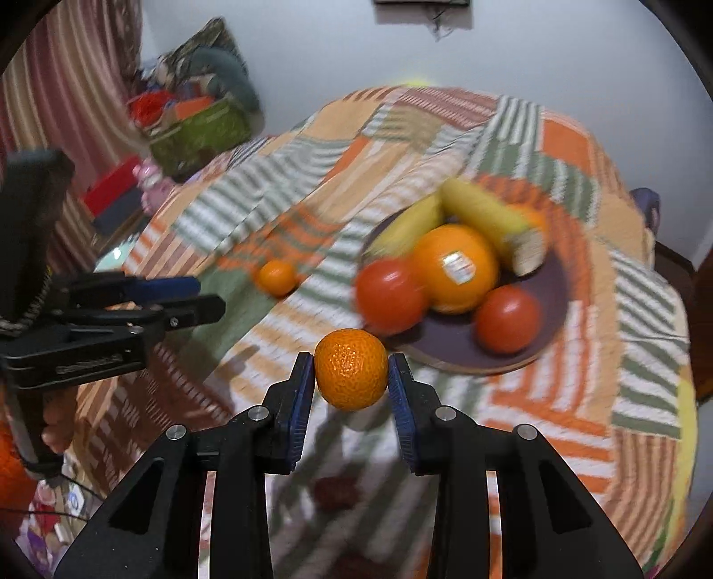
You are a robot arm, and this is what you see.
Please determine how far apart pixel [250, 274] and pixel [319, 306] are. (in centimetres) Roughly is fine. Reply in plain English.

The 3D distance between pixel [250, 274] and pixel [319, 306] comes to 8 centimetres.

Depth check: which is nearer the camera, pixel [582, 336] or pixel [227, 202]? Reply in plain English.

Of pixel [582, 336] and pixel [227, 202], nearest the camera position is pixel [582, 336].

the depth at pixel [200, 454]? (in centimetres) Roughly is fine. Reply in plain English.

Pixel [200, 454] appears at a camera distance of 6 centimetres.

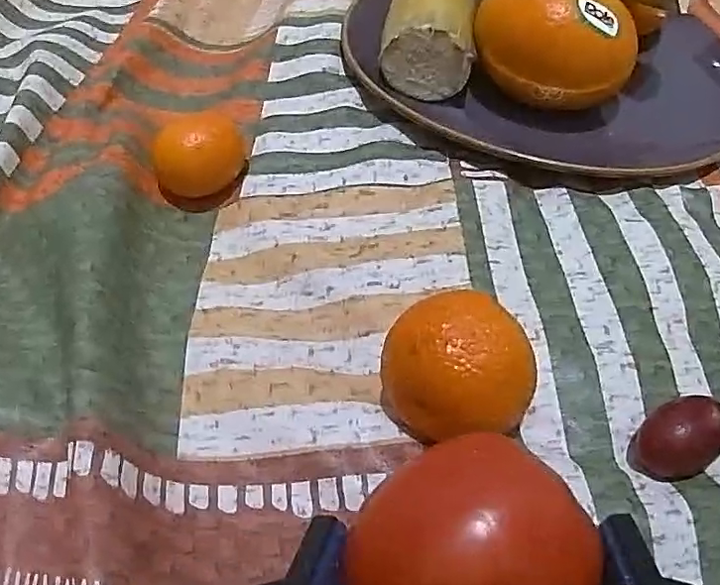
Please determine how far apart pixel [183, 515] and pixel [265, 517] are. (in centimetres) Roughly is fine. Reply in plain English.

The 3D distance between pixel [183, 515] and pixel [265, 517] comes to 2 centimetres.

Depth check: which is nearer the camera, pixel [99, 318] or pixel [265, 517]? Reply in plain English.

Of pixel [99, 318] and pixel [265, 517], nearest the camera position is pixel [265, 517].

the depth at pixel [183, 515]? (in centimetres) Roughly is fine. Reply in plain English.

Pixel [183, 515] appears at a camera distance of 14 centimetres.

